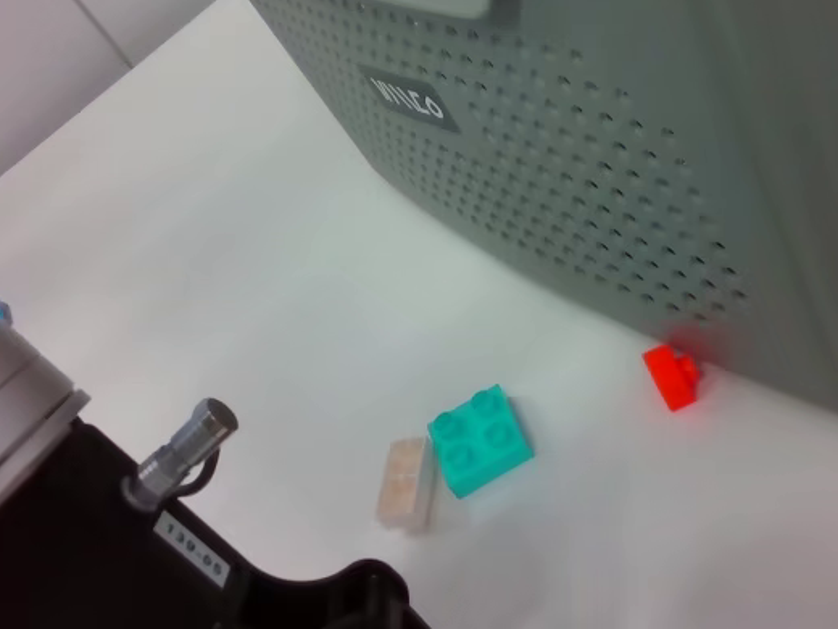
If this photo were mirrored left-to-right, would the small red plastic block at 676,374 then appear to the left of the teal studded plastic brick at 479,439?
yes
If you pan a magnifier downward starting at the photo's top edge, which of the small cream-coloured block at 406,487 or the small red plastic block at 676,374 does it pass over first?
the small red plastic block
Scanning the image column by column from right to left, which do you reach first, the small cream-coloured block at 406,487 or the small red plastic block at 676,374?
the small red plastic block
